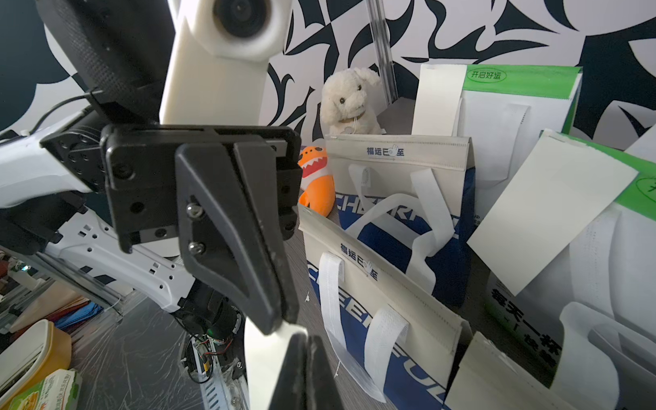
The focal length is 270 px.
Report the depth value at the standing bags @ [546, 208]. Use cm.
26 cm
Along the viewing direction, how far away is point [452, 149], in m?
0.31 m
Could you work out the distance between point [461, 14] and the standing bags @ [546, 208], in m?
0.56 m
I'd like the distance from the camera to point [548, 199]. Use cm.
25 cm
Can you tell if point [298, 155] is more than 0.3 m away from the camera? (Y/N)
N
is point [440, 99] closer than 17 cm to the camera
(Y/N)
N
